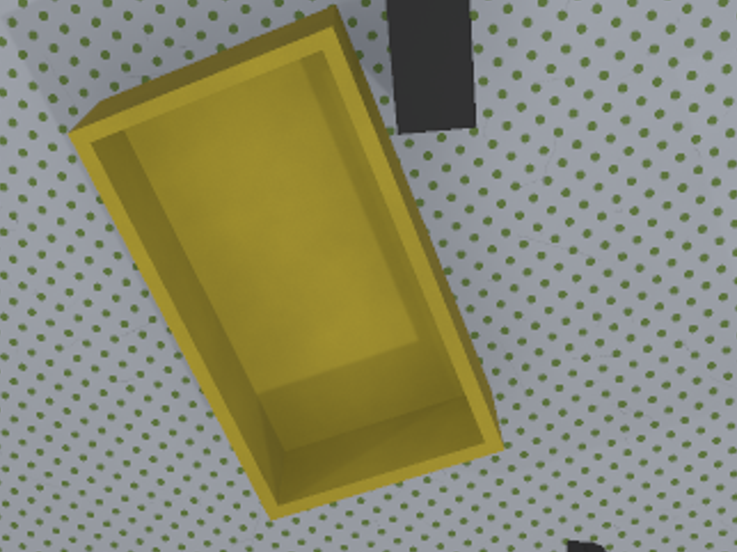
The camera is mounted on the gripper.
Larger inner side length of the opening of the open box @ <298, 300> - 16 centimetres
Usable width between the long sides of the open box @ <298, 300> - 9 centimetres
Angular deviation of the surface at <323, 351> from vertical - 90°
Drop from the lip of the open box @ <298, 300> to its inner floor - 4 centimetres
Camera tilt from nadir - 26°
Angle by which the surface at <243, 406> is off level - 90°
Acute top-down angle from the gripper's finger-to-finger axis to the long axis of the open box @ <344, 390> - 69°
